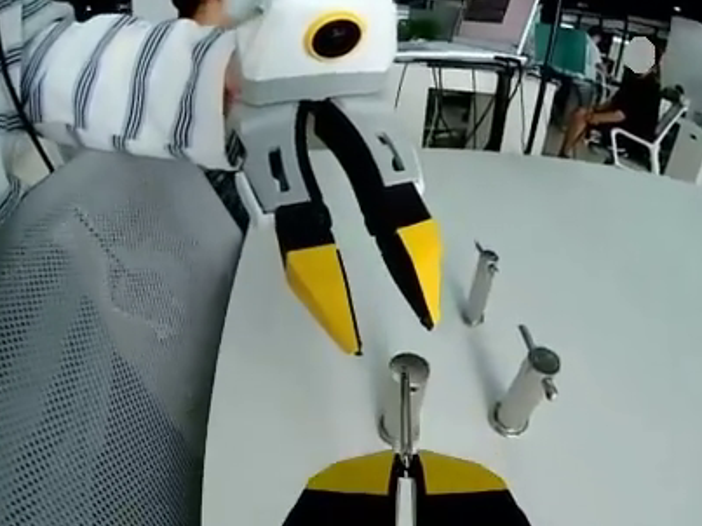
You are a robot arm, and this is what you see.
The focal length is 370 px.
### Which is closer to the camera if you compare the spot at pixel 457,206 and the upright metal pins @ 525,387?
the upright metal pins @ 525,387

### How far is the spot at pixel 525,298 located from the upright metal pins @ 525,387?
144 millimeters

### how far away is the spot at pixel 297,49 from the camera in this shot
142 millimeters

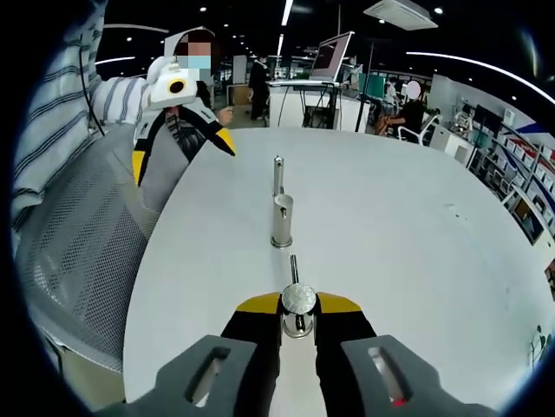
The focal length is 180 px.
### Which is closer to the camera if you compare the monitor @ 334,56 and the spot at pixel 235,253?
the spot at pixel 235,253

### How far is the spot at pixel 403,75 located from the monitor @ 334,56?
5180 millimeters

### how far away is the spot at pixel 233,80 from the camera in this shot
3732 millimeters

